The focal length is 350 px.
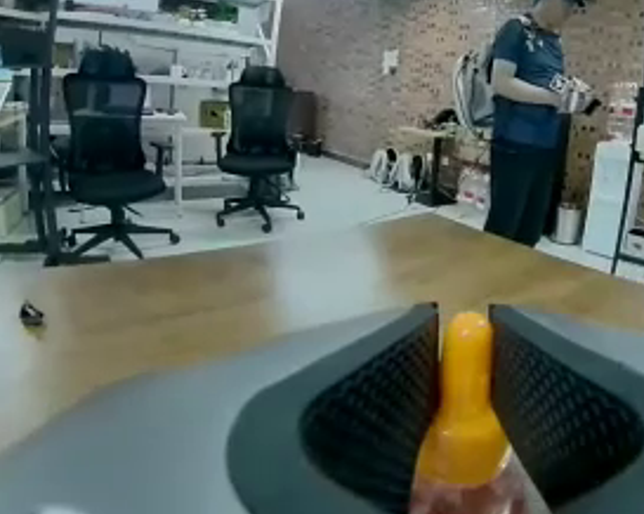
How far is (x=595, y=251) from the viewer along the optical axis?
85.32 inches

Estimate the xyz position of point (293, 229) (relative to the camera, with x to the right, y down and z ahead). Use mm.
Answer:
(-205, -191, 2721)

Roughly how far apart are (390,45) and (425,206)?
226.5 cm

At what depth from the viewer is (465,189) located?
9.755 feet

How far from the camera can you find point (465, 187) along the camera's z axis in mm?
2965

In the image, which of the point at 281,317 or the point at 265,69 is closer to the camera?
the point at 281,317

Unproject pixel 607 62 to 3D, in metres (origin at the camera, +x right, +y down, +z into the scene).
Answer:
(2.218, -1.473, 1.909)

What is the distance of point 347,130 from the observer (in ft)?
16.149

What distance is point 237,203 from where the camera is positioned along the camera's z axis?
2.908 metres

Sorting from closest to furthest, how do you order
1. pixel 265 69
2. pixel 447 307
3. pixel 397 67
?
pixel 447 307 → pixel 265 69 → pixel 397 67

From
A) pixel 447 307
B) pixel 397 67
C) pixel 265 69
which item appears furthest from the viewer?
pixel 397 67

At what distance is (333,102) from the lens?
200.51 inches

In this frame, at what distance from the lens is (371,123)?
4.477m

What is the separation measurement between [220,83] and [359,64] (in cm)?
239.7

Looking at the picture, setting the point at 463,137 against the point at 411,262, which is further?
the point at 463,137

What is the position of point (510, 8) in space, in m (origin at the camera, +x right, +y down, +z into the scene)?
(1.656, -2.320, 2.461)

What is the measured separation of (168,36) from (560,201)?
12.311 ft

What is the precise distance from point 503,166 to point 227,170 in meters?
1.885

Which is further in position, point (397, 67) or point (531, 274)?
point (397, 67)

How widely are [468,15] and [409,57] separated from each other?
943mm

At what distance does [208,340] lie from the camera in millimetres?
365

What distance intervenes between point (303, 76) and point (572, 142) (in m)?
4.684

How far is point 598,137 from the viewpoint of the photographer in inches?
86.27
